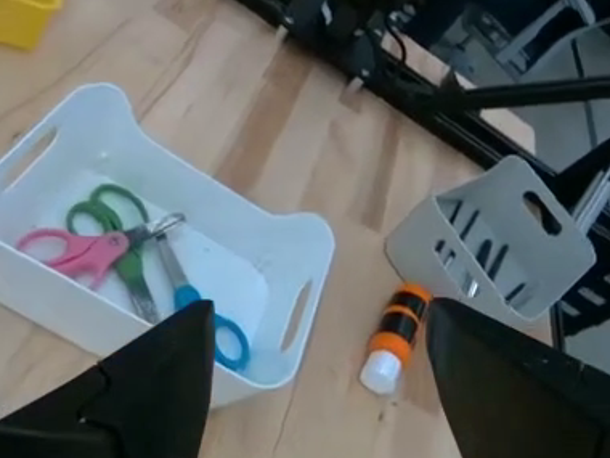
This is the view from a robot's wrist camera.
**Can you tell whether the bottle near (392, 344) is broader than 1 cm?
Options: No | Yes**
Yes

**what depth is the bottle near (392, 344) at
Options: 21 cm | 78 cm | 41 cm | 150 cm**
41 cm

